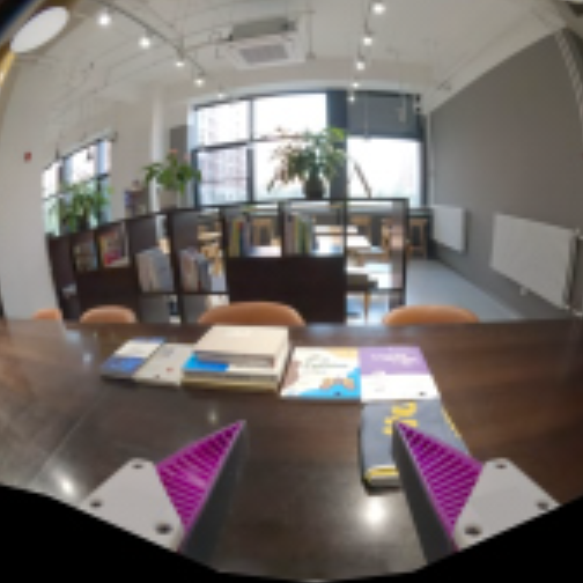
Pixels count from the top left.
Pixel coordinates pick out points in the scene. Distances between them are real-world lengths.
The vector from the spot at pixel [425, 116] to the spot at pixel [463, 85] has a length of 1813 millimetres.
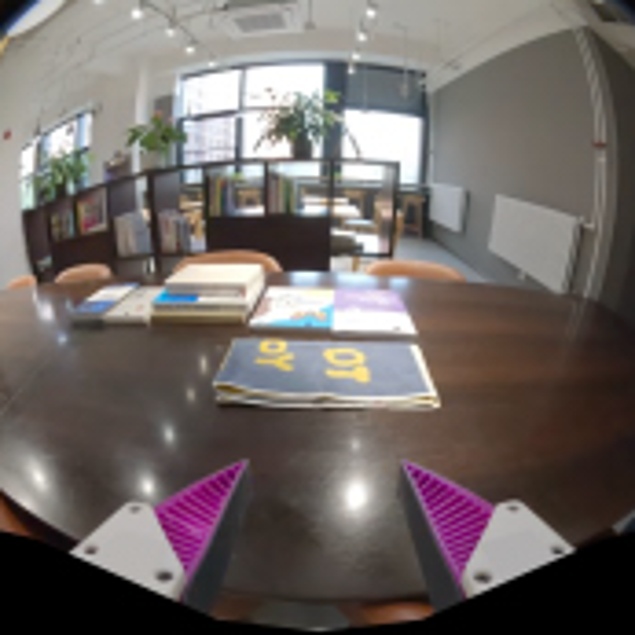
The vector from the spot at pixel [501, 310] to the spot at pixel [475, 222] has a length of 3690 millimetres.
